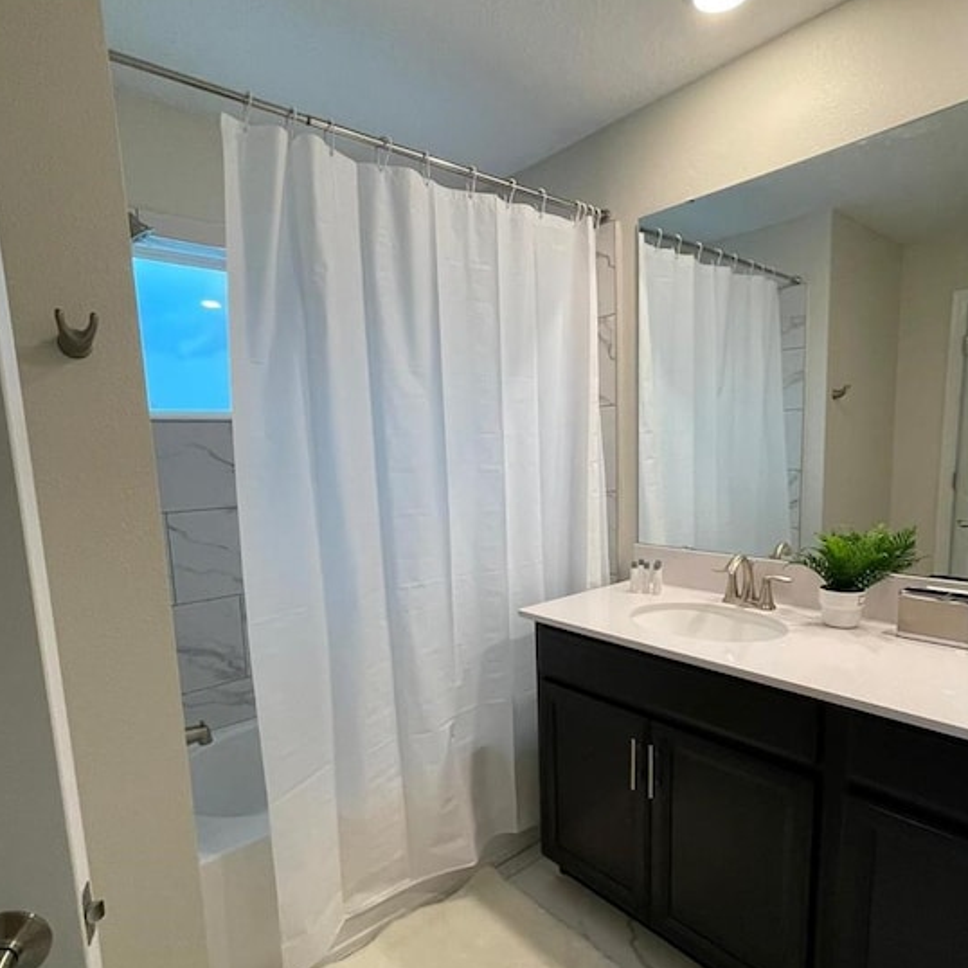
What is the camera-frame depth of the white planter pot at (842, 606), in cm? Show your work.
Opposite edges: (818, 603), (865, 603)
Actual size across the line of sight ≈ 11.9 cm
Size in the image = 865 − 818 = 47 px
Focal length ≈ 620 px
Depth = focal length × actual size / size in the image = 620 × 11.9 / 47 = 157.0 cm
